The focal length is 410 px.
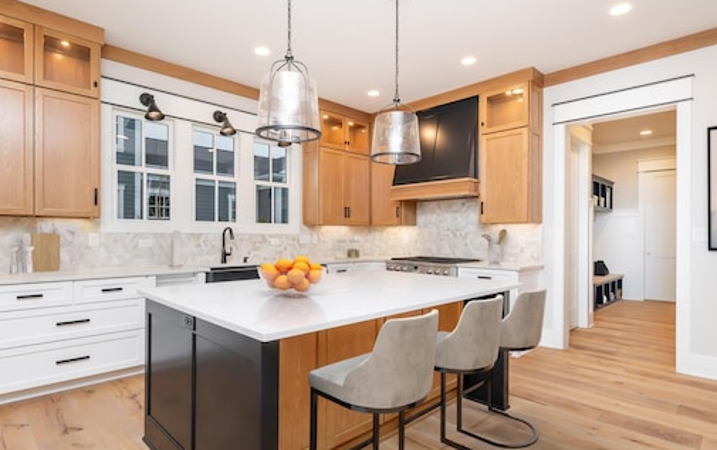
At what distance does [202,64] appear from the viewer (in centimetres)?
418

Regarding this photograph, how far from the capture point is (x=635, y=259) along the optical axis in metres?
7.67

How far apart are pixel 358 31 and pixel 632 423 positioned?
3.52 meters

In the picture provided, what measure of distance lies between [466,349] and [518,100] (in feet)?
11.6

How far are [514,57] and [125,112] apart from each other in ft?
12.3

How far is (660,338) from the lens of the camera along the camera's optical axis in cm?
483

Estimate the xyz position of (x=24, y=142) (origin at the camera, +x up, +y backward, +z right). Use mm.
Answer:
(616, -3062, -2515)

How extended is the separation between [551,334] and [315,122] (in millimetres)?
3696

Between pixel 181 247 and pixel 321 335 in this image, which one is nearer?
pixel 321 335

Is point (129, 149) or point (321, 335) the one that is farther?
point (129, 149)

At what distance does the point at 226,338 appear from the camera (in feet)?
5.25

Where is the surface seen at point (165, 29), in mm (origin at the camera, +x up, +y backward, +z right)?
(1630, -3478, -1617)

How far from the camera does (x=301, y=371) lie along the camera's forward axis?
1933 millimetres

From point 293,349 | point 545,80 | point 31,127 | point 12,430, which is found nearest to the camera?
point 293,349

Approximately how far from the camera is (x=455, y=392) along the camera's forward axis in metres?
2.95

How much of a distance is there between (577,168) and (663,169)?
314 centimetres

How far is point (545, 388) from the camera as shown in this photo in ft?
10.7

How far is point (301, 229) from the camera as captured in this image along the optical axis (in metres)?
5.28

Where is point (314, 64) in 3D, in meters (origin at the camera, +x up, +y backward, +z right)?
(1.61, -4.23, -0.45)

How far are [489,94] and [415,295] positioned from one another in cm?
341

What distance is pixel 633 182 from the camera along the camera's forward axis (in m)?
7.70

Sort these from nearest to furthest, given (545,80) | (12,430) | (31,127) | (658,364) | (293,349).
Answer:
(293,349) → (12,430) → (31,127) → (658,364) → (545,80)

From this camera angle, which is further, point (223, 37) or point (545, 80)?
point (545, 80)
